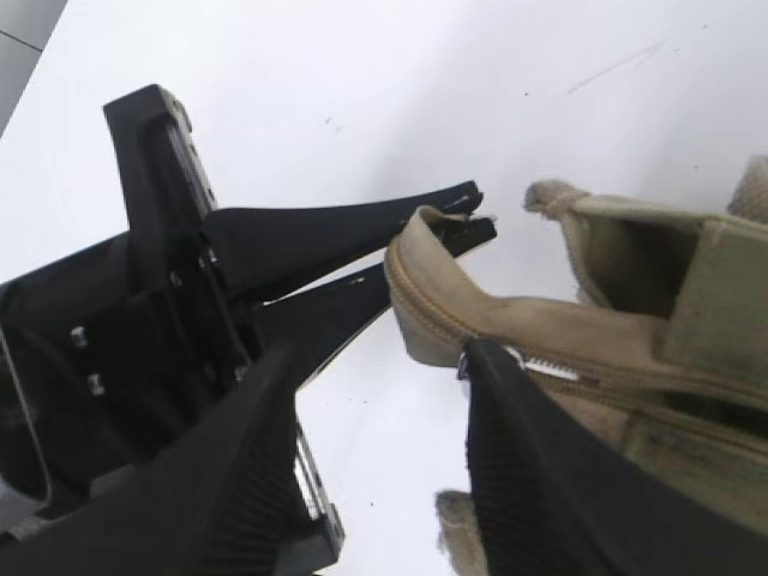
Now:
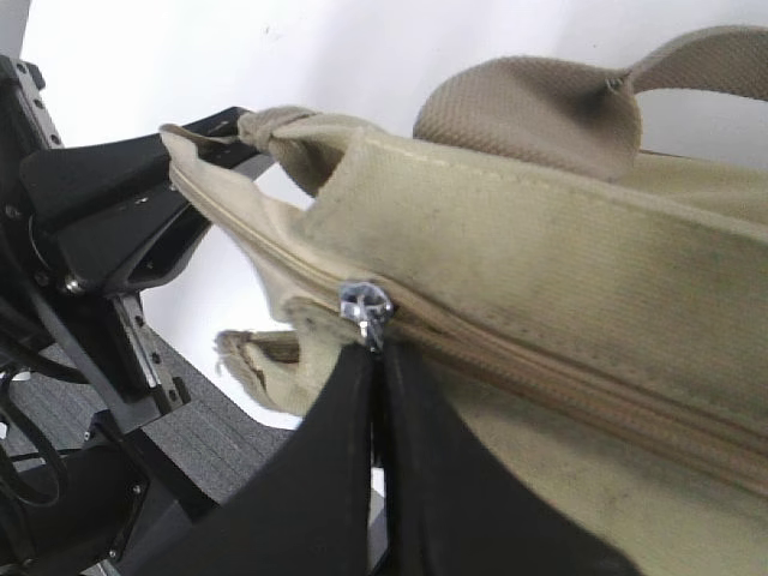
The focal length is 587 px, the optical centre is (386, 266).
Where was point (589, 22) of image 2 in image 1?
[692, 143]
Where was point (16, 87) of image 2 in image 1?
[171, 126]
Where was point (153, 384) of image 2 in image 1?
[315, 517]
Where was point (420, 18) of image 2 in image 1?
[506, 120]
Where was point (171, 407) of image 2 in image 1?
[338, 546]
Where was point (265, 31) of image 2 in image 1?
[325, 114]
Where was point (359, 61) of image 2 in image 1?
[432, 155]
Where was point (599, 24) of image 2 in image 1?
[702, 146]
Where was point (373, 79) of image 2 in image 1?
[448, 174]
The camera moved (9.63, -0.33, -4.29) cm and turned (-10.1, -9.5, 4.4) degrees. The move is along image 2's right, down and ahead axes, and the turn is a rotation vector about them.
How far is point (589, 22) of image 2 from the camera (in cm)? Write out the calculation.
In image 1: (692, 143)
Lens distortion: small
Corrected for the turn = (692, 143) rotated by (10.1, 9.5, -4.4) degrees = (837, -24)
Parallax in x = 837 − 589 = 248 px
Pixels from centre = 837 − 386 = 451 px
Depth = (focal length × move right − pixels from centre × move ahead) ÷ parallax = (587 × 9.63 − 451 × (-4.29)) ÷ 248 = (5652.81 − (-1934.79)) ÷ 248 = 7587.6 ÷ 248 = 30.6 cm
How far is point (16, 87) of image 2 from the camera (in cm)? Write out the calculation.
In image 1: (171, 126)
Lens distortion: small
Corrected for the turn = (171, 126) rotated by (10.1, 9.5, -4.4) degrees = (253, 34)
Parallax in x = 253 − 16 = 237 px
Pixels from centre = 253 − 386 = -133 px
Depth = (focal length × move right − pixels from centre × move ahead) ÷ parallax = (587 × 9.63 − (-133) × (-4.29)) ÷ 237 = (5652.81 − 570.57) ÷ 237 = 5082.24 ÷ 237 = 21.4 cm
